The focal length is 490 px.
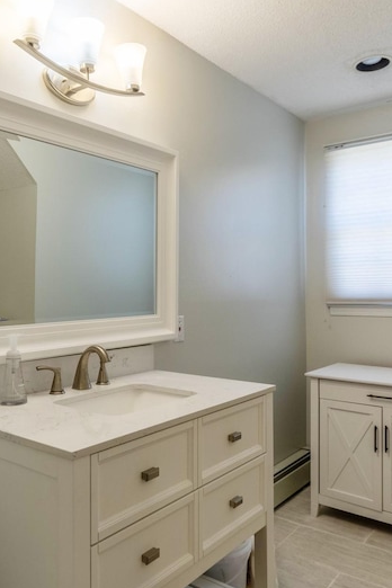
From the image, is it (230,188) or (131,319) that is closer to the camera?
(131,319)

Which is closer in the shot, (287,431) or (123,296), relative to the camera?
(123,296)

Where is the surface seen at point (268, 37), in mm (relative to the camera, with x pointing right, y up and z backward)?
(319, 1161, -2243)

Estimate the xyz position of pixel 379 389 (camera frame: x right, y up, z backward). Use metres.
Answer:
(0.89, -0.47, -2.56)

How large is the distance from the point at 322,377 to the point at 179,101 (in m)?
1.59

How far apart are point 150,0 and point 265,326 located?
174cm

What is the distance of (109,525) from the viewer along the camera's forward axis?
3.49 ft

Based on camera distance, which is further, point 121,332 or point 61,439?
point 121,332

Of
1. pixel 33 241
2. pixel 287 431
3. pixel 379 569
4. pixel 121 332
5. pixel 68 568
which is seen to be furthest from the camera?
pixel 287 431

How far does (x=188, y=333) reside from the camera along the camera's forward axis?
7.37 ft

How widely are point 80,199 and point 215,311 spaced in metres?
0.99

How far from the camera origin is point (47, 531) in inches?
40.3

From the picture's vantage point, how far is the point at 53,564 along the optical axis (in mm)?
1014

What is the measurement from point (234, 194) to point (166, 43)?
0.81 meters

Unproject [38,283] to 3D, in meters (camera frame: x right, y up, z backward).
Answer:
(-0.52, 0.04, -1.56)

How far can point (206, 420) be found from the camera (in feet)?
4.56

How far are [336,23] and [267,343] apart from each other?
1621 mm

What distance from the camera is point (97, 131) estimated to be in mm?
1685

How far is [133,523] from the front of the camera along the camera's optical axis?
1.13 m

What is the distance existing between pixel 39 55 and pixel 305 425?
271 centimetres

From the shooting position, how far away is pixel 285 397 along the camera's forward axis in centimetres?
305

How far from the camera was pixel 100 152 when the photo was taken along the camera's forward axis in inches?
68.1

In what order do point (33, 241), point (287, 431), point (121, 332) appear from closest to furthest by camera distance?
point (33, 241)
point (121, 332)
point (287, 431)
